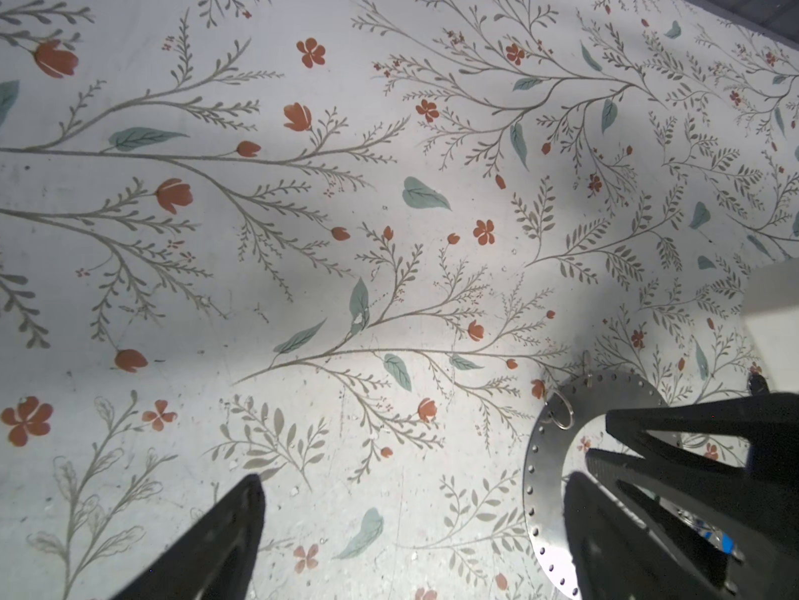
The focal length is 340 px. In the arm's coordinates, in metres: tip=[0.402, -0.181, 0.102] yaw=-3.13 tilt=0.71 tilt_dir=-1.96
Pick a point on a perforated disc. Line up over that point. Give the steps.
Perforated disc: pixel (620, 390)
Going straight down, the gripper lands at: (355, 434)
Offset right in the picture ≈ 0.184 m
Offset up in the picture ≈ 0.015 m
Picture right, in the arm's axes = (cos(yaw), sin(yaw)) = (cos(-3.13), sin(-3.13)) = (-1.000, -0.012)
Picture up, in the arm's axes = (-sin(yaw), cos(yaw)) = (0.012, -1.000)
Move = offset right × picture right + offset up × picture up = 0.184 × (-1.000, -0.012) + 0.015 × (0.012, -1.000) = (-0.184, -0.017) m
Target = tip + move = (0.402, -0.181) + (-0.184, -0.017) = (0.218, -0.198) m
Length of the move = √((-0.184)² + (-0.017)²) = 0.185 m
Lined up before the move (within 0.02 m)? 0.185 ≥ 0.02, so no
